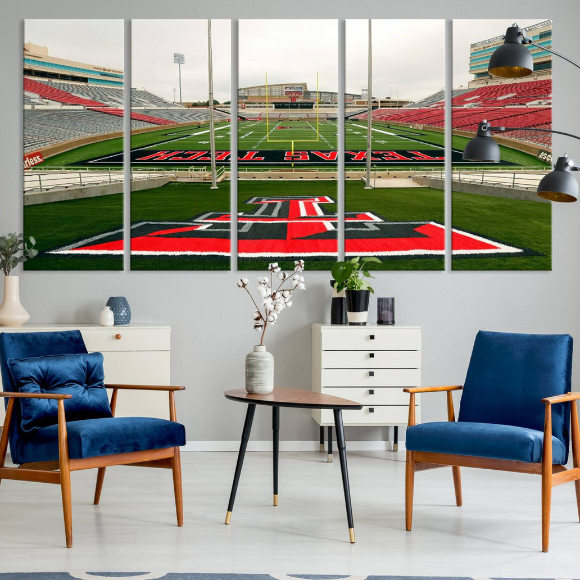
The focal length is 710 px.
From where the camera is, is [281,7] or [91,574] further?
[281,7]

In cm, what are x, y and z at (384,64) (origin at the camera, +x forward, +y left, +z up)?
(526, -70, 166)

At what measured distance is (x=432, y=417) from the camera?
523 centimetres

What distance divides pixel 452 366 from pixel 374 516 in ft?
6.35

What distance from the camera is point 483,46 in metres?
5.24

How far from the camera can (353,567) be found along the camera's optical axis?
284 cm

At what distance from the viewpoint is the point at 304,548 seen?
3.07 meters

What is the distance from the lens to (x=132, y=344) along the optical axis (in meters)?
4.79

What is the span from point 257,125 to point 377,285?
1.49 metres

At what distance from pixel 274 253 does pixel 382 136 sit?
120 cm

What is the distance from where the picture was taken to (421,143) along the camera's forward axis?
17.4 feet

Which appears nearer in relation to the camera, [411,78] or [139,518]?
[139,518]

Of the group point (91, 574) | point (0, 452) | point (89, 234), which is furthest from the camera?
point (89, 234)

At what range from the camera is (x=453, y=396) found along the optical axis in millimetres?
5270

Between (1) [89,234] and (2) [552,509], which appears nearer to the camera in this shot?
(2) [552,509]

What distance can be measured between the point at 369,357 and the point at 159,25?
9.26 feet

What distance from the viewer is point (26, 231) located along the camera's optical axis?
5.13 metres

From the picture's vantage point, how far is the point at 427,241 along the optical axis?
5267mm

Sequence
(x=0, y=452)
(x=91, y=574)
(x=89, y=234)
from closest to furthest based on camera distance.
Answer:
(x=91, y=574)
(x=0, y=452)
(x=89, y=234)

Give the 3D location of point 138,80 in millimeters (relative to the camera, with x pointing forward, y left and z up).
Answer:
(5195, 1106, 1529)

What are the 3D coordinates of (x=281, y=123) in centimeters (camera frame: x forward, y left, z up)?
(528, 6, 124)

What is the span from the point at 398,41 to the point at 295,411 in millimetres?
2813

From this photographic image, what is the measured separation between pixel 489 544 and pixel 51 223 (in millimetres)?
3672
